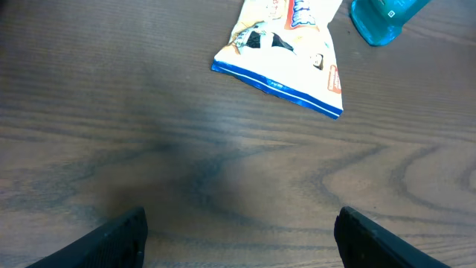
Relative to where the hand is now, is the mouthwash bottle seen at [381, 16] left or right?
right
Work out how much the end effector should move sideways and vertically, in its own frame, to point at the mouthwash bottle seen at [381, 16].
17.9 cm to the right, 7.4 cm up
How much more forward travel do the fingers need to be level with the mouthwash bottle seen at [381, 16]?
26.7 cm
